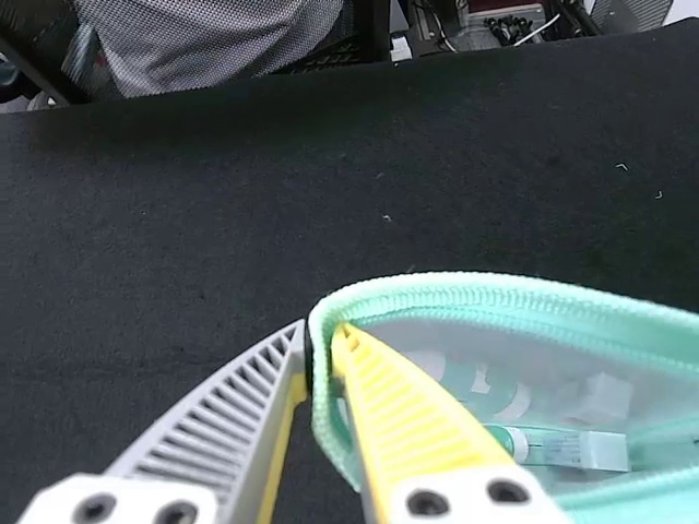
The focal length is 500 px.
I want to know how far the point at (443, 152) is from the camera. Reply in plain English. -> The depth of the point at (443, 152) is 0.330 metres.
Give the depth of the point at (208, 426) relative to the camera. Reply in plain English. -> The camera depth at the point at (208, 426) is 0.091 metres.
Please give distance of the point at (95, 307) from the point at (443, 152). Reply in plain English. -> Measured in 3D, the distance from the point at (95, 307) to the point at (443, 152) is 0.246 metres.
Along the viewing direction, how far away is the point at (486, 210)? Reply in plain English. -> The camera sees the point at (486, 210) at a depth of 0.312 metres.
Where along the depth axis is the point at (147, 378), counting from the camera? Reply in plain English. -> The point at (147, 378) has a depth from the camera of 0.293 metres.
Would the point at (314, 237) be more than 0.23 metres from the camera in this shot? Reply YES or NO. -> YES
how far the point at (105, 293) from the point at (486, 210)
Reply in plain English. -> A straight line from the point at (105, 293) to the point at (486, 210) would be 0.247 metres long.
